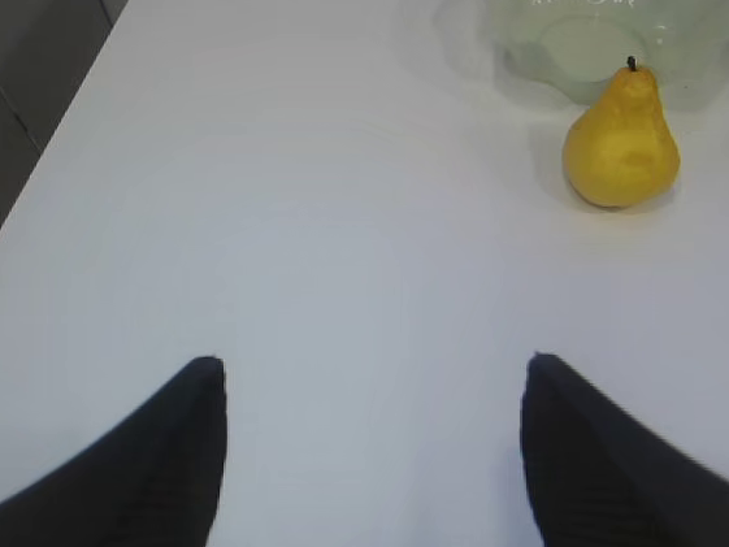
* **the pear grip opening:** 7.0 centimetres
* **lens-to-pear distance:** 39.2 centimetres
